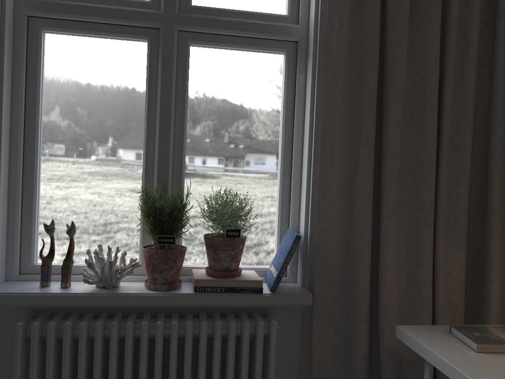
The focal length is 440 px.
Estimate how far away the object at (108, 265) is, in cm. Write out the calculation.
Endpoints: (85, 264), (140, 264)
Real span ~ 18.8 cm
Span in the image = 140 - 85 = 55 px
Depth = focal length * real span / span in the image = 440 * 18.8 / 55 = 150.4 cm
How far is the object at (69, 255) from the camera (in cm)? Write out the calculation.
Endpoints: (73, 221), (64, 288)
Real span ~ 22.6 cm
Span in the image = sqrt((73 - 64)**2 + (288 - 221)**2) = 68 px
Depth = focal length * real span / span in the image = 440 * 22.6 / 68 = 146.2 cm
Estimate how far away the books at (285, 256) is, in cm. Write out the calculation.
Endpoints: (294, 232), (268, 288)
Real span ~ 22.6 cm
Span in the image = sqrt((294 - 268)**2 + (288 - 232)**2) = 62 px
Depth = focal length * real span / span in the image = 440 * 22.6 / 62 = 160.4 cm
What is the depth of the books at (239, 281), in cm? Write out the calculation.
Endpoints: (192, 278), (262, 279)
Real span ~ 25.0 cm
Span in the image = sqrt((262 - 192)**2 + (279 - 278)**2) = 70 px
Depth = focal length * real span / span in the image = 440 * 25.0 / 70 = 157.1 cm
